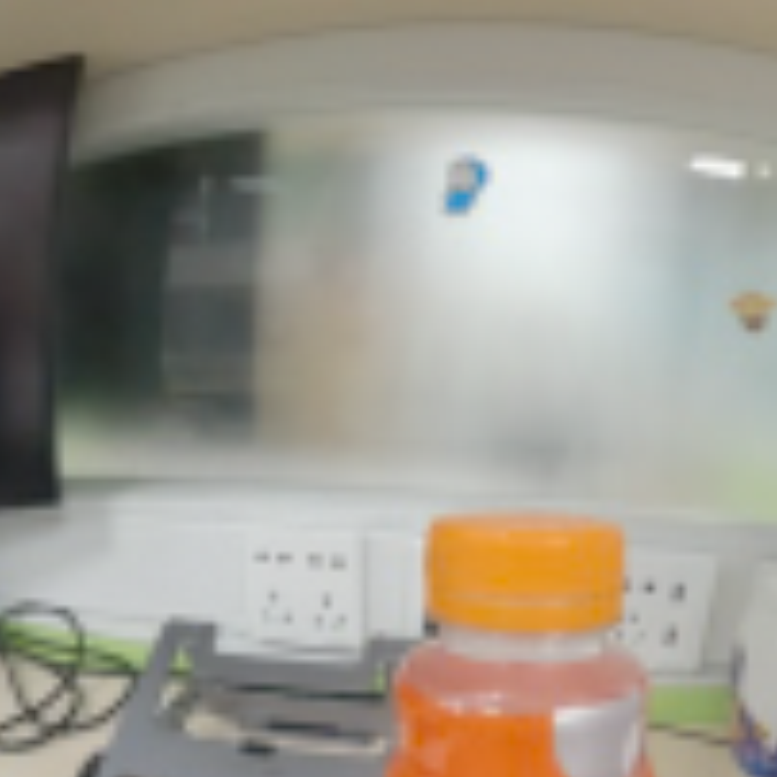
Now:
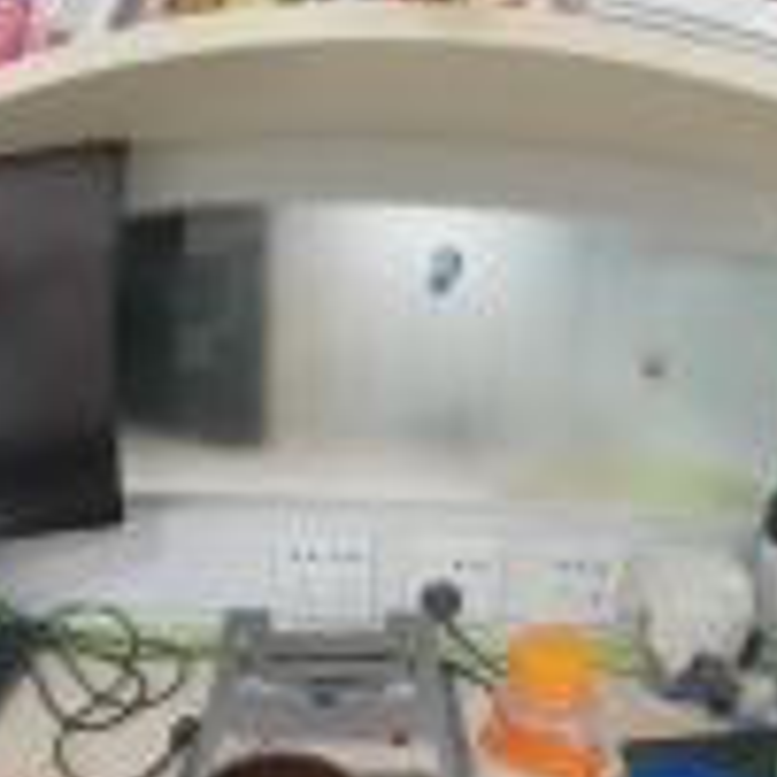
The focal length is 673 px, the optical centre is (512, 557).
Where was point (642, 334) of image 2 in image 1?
[736, 272]
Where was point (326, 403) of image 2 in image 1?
[314, 359]
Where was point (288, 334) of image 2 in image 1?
[267, 271]
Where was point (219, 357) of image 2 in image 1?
[186, 303]
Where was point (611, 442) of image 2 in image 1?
[698, 419]
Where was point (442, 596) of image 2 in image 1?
hidden
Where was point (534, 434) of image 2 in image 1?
[591, 404]
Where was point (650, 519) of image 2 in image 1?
[751, 528]
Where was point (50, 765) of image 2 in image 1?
out of view
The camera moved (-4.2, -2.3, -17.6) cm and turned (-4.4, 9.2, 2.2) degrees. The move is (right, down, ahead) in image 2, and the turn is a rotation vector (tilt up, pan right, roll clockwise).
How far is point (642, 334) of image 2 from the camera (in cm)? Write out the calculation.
Same point in image 1: (736, 272)
Lens distortion: too large to triangulate
Depth by eye ~ 57.7 cm
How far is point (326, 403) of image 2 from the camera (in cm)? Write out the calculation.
Same point in image 1: (314, 359)
Lens distortion: too large to triangulate
Depth by eye ~ 56.3 cm
